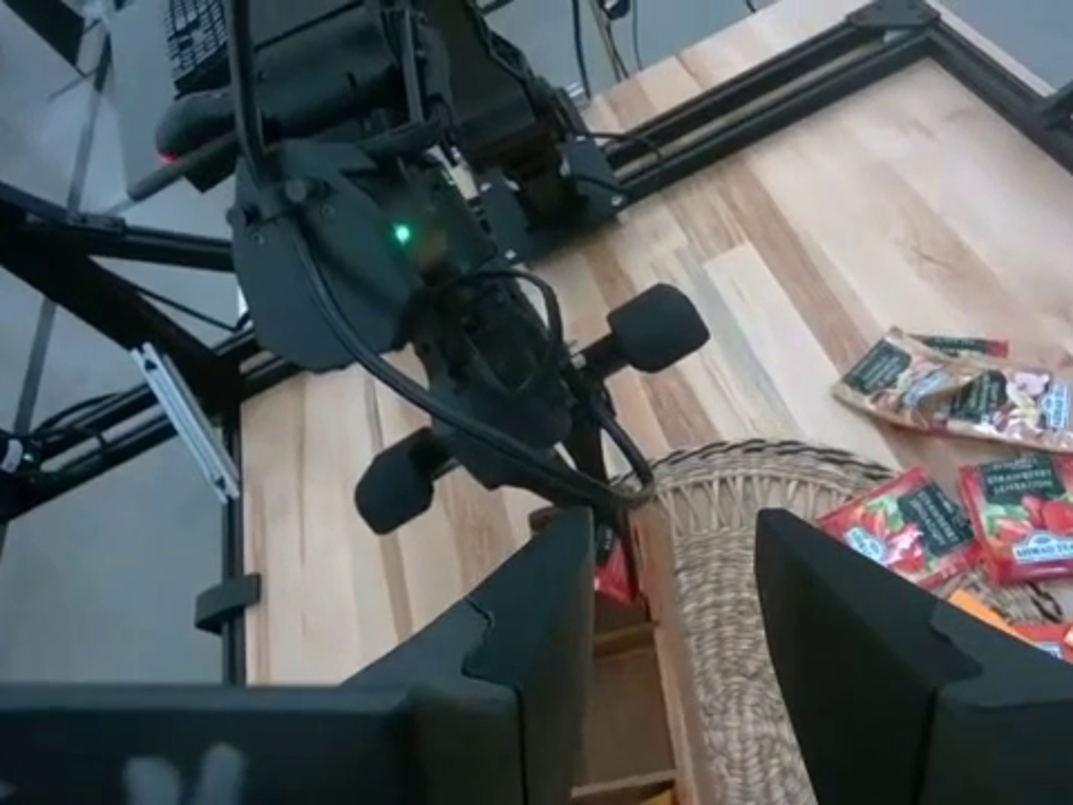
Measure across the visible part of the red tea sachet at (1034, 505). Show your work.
Real span ~ 7.4 cm
Endpoints: (1025, 457), (1048, 578)
Apparent span = sqrt((1048 - 1025)**2 + (578 - 457)**2) = 123 px
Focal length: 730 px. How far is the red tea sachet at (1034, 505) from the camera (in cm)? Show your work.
Distance = focal length * real span / apparent span = 730 * 7.4 / 123 = 43.9 cm
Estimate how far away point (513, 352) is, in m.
0.302
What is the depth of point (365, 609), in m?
0.543
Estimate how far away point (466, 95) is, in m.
0.543
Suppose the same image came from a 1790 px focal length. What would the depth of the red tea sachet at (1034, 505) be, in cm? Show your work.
Distance = focal length * real span / apparent span = 1790 * 7.4 / 123 = 107.7 cm
